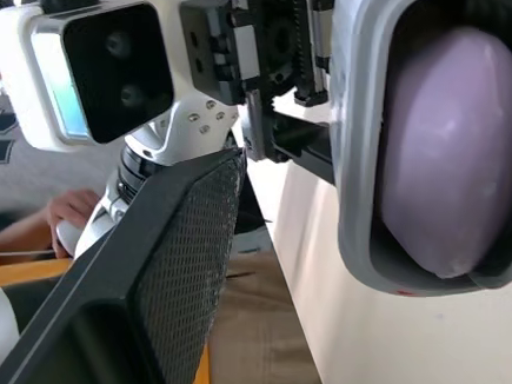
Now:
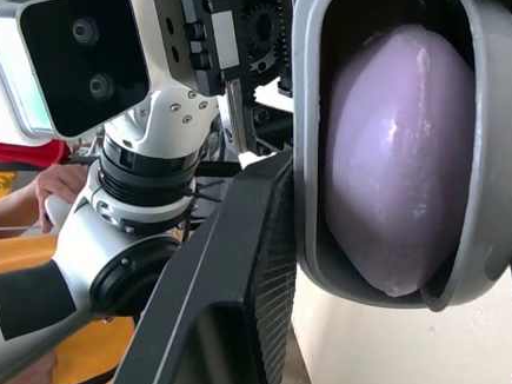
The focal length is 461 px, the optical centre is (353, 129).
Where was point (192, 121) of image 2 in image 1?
[209, 131]
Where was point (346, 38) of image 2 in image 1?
moved
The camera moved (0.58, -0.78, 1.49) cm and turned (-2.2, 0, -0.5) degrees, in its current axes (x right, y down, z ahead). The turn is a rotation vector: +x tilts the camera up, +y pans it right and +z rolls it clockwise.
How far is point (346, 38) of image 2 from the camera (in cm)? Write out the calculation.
In image 1: it moved, so can't triangulate
Estimated depth: about 7.4 cm
